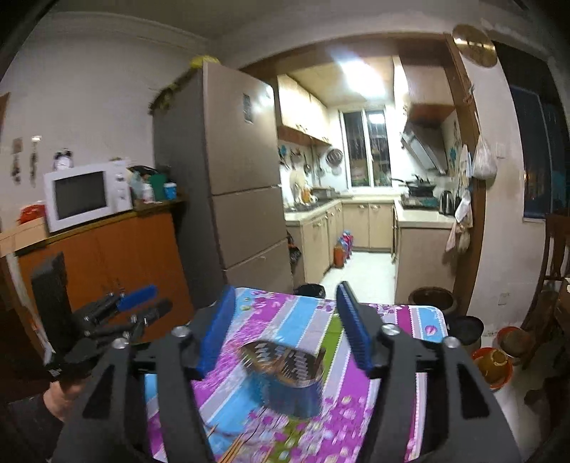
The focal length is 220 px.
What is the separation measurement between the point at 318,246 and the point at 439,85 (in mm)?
1878

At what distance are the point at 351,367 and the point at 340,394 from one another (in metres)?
0.081

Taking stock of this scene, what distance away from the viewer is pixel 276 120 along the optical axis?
1.847m

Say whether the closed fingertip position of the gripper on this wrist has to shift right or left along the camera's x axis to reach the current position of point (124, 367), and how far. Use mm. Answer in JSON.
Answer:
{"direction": "left", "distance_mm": 57}

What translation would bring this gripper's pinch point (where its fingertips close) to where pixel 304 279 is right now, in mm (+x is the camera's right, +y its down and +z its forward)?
(165, 361, 1825)

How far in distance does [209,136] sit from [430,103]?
1488 millimetres

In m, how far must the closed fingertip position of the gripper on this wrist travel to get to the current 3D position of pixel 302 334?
0.493

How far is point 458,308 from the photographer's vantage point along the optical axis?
3.897ft

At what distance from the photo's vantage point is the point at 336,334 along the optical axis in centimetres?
54.1

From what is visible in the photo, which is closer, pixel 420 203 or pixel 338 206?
pixel 420 203

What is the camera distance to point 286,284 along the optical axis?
147.0cm

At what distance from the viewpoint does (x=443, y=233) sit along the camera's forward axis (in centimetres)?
129.3

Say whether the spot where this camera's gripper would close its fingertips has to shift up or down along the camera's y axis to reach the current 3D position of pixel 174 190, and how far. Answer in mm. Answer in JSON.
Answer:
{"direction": "up", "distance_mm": 255}

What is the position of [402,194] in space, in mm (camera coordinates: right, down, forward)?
(1329, -462, 2214)

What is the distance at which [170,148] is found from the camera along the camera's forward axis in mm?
1046

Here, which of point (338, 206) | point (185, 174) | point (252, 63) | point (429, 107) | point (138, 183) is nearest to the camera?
point (138, 183)

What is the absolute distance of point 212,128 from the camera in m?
0.869

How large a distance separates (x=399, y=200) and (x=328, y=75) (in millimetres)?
1741

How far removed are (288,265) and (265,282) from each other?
10.67 inches

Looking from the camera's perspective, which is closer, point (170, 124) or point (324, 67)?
point (170, 124)

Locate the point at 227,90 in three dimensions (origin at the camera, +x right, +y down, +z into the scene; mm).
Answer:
(-295, -736, 902)

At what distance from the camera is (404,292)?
1567mm

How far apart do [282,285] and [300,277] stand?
563 mm

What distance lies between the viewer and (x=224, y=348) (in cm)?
52.2

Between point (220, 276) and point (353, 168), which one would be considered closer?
point (220, 276)

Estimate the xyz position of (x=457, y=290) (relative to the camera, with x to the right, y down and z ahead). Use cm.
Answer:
(131.5, 41.8, 125.2)

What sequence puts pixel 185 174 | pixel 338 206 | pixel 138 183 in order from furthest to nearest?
pixel 338 206, pixel 185 174, pixel 138 183
